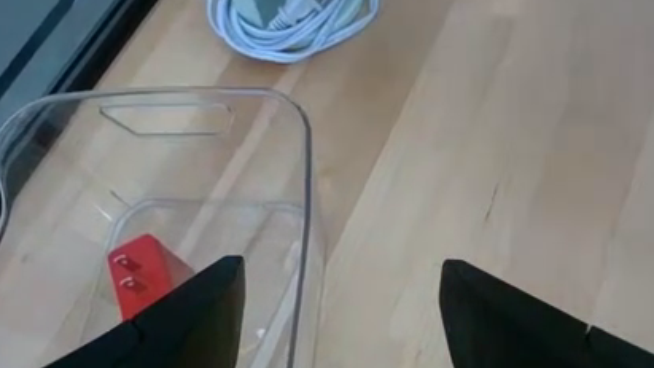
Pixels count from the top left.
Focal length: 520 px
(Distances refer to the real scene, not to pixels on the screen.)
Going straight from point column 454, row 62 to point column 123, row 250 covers 24.7 cm.
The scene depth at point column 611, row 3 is 36.3 cm.
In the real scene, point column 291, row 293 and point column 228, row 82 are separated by 17.1 cm, point to point.
